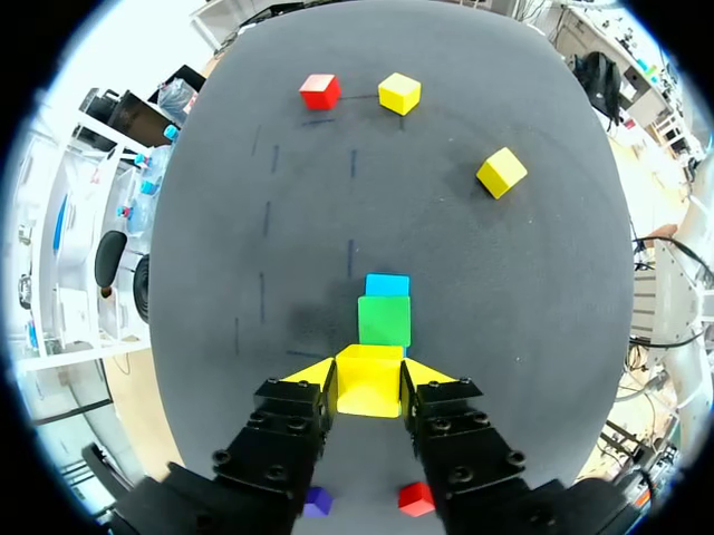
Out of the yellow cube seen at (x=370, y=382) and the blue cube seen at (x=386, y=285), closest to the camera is the yellow cube.
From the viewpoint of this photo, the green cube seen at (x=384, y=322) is 13.2 centimetres away.
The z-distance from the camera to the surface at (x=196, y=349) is 20.8 centimetres.
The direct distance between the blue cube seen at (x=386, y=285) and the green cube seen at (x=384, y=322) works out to 3.6 centimetres.
